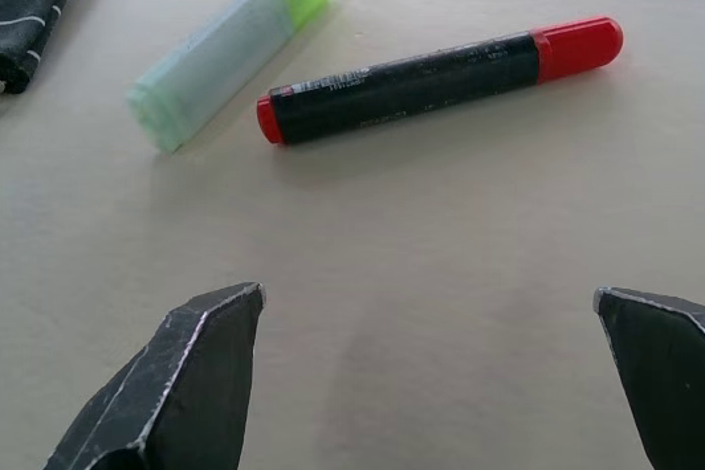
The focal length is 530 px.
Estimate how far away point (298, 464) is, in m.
0.11
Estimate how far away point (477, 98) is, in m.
0.17
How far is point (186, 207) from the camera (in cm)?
16.5
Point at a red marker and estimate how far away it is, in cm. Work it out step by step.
Location: (305, 111)
Edge pixels: (260, 121), (621, 38)
Apparent size = √((621 − 260)² + (121 − 38)²) = 370 px
True size ≈ 11.9 cm
Depth = focal length × true size ÷ apparent size = 530 × 11.9 ÷ 370 = 17.0 cm
